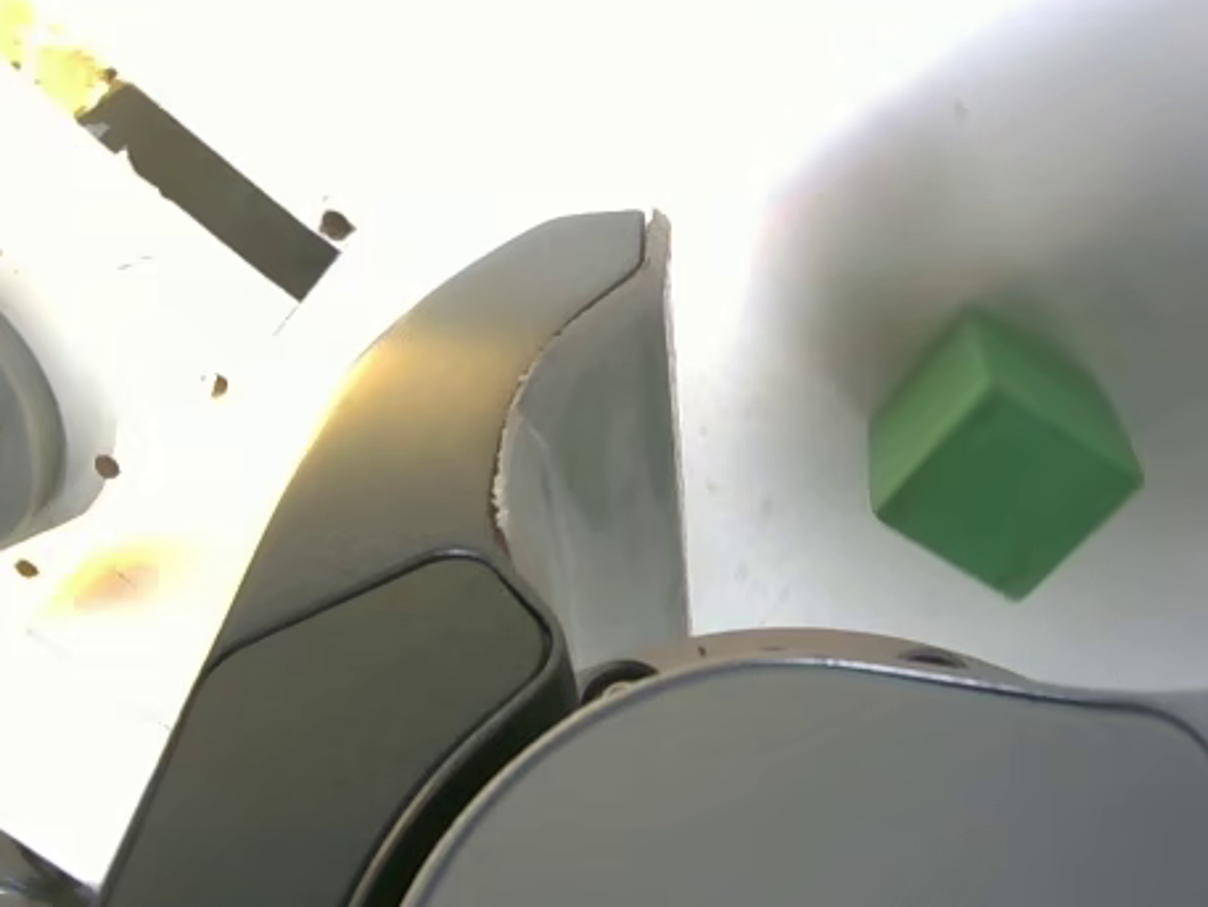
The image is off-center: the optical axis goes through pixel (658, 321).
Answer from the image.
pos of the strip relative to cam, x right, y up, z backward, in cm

(-11.1, 3.2, -25.6)

